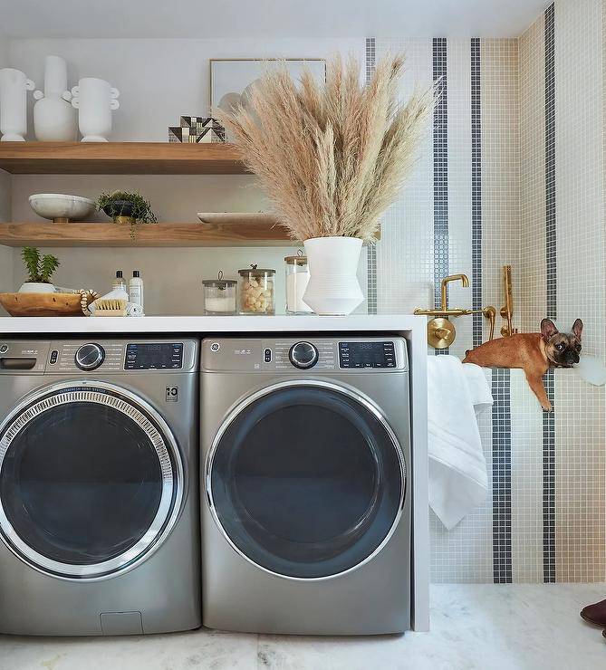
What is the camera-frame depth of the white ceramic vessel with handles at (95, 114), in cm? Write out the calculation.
Edge pixels: (95, 78), (95, 142)
True size parallel to the image plane ≈ 27.5 cm
Apparent size = 142 - 78 = 64 px
Focal length ≈ 550 px
Depth = focal length * true size / apparent size = 550 * 27.5 / 64 = 236.3 cm
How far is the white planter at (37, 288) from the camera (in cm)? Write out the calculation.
Edge pixels: (18, 289), (56, 289)
True size parallel to the image plane ≈ 13.7 cm
Apparent size = 56 - 18 = 38 px
Depth = focal length * true size / apparent size = 550 * 13.7 / 38 = 198.3 cm
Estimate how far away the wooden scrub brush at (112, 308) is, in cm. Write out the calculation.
Edge pixels: (93, 306), (127, 306)
True size parallel to the image plane ≈ 11.4 cm
Apparent size = 127 - 93 = 34 px
Depth = focal length * true size / apparent size = 550 * 11.4 / 34 = 184.4 cm
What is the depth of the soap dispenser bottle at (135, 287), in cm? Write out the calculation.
Edge pixels: (136, 269), (135, 305)
True size parallel to the image plane ≈ 15.0 cm
Apparent size = sqrt((136 - 135)^2 + (305 - 269)^2) = 36 px
Depth = focal length * true size / apparent size = 550 * 15.0 / 36 = 229.2 cm
